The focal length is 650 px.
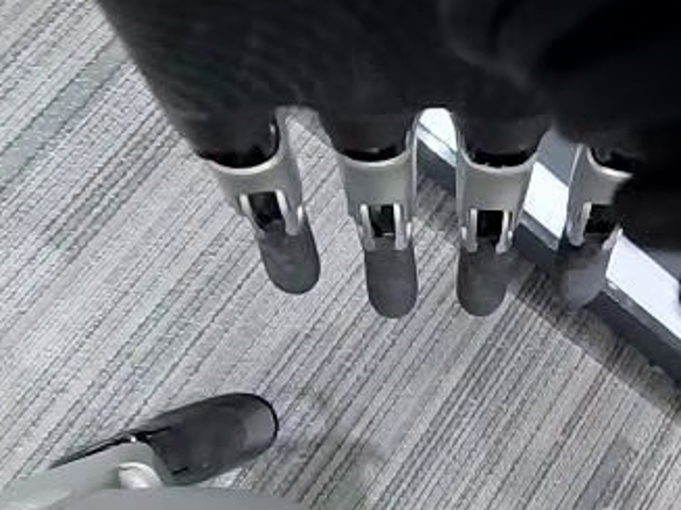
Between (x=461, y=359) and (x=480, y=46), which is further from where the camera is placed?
(x=461, y=359)

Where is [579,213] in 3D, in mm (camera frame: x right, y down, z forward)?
(57, -10, 154)

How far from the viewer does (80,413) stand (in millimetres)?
543

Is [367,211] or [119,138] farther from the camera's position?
[119,138]

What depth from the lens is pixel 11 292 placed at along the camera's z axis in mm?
572

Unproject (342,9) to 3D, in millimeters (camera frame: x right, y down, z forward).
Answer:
(1, -26, 78)

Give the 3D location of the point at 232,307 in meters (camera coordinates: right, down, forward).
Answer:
(-0.091, 0.046, 0.577)

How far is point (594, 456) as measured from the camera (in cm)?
55.1

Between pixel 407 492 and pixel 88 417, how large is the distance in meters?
0.265

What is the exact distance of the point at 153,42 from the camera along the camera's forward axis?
8.7 cm

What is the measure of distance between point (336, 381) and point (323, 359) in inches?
0.90

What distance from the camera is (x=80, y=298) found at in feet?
1.883

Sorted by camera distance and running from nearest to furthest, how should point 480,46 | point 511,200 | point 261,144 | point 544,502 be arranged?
1. point 480,46
2. point 261,144
3. point 511,200
4. point 544,502

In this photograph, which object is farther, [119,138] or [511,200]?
[119,138]

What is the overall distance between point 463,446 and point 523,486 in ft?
0.215

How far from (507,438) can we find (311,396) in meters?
0.178

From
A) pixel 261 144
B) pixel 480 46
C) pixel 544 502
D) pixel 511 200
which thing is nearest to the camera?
pixel 480 46

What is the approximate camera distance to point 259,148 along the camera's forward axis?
12.7cm

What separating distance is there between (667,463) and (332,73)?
0.599 m

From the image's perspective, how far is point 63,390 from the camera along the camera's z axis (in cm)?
54.8

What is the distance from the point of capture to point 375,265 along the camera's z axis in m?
0.173

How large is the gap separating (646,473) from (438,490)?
0.661 feet

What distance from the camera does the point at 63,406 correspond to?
544 millimetres
